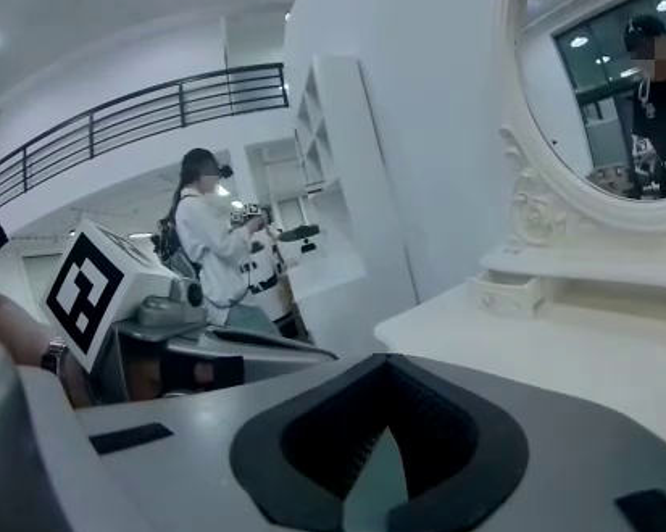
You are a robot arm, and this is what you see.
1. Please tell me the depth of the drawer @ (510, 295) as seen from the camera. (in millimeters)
401 mm from the camera.
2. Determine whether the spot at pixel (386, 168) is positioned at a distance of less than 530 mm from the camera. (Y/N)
N
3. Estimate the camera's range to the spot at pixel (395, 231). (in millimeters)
I'd say 1194 mm.
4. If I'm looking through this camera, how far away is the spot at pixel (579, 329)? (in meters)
Somewhere near 0.288 m.
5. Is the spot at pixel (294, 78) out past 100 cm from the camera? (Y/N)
Y
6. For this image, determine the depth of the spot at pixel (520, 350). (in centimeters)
The spot at pixel (520, 350) sits about 33.2 cm away.
